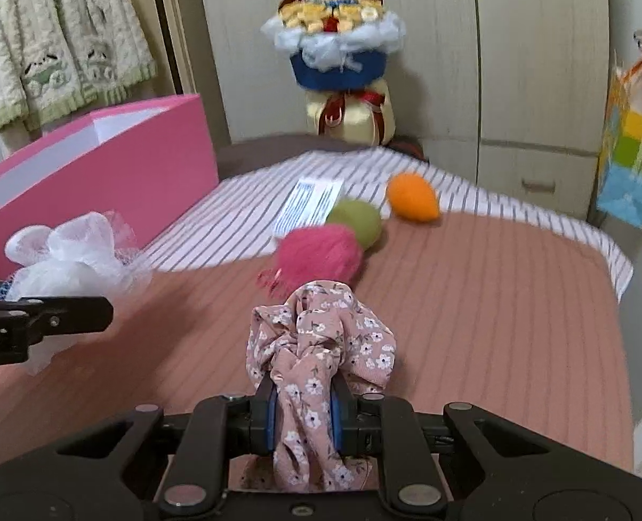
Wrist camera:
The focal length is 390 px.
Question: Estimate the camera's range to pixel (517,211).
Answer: Roughly 35.0 centimetres

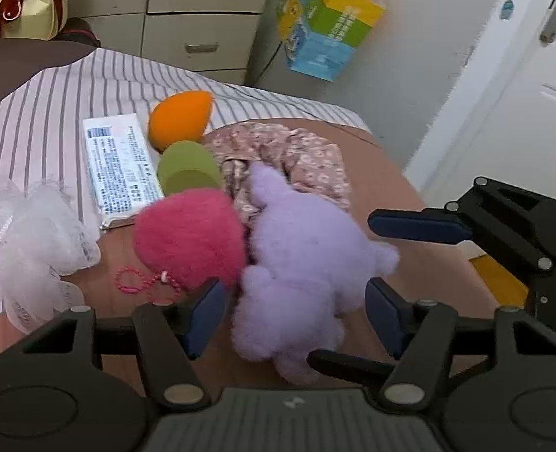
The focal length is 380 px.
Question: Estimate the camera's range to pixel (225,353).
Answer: Roughly 18.5 centimetres

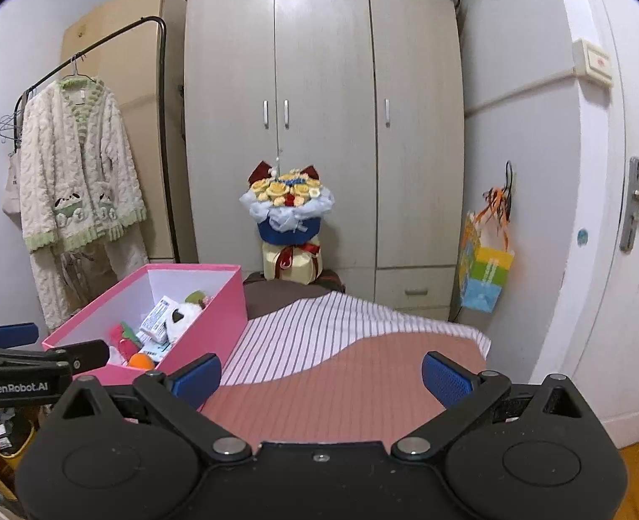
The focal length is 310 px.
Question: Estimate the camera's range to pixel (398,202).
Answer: Roughly 112.8 centimetres

